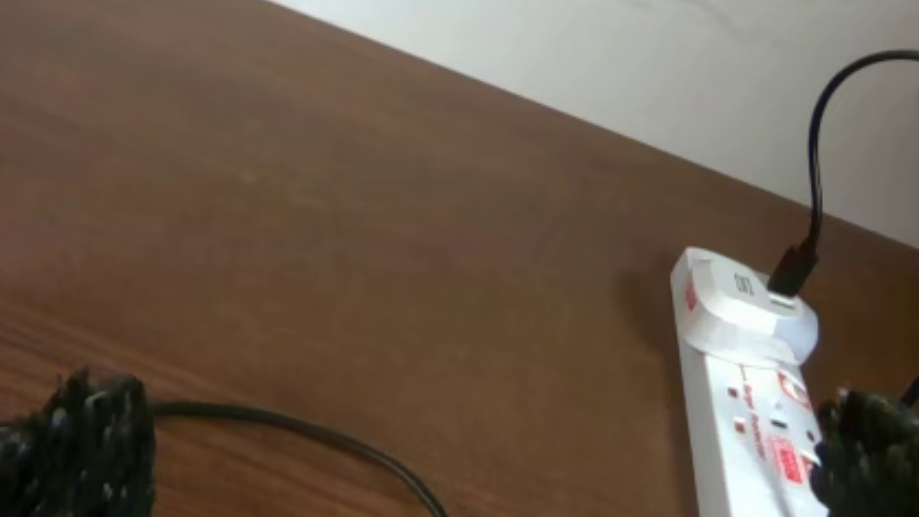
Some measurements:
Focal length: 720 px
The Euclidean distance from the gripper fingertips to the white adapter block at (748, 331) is 29.7 centimeters.
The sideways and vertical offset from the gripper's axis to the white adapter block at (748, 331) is 12.4 centimeters right and 15.8 centimeters down.
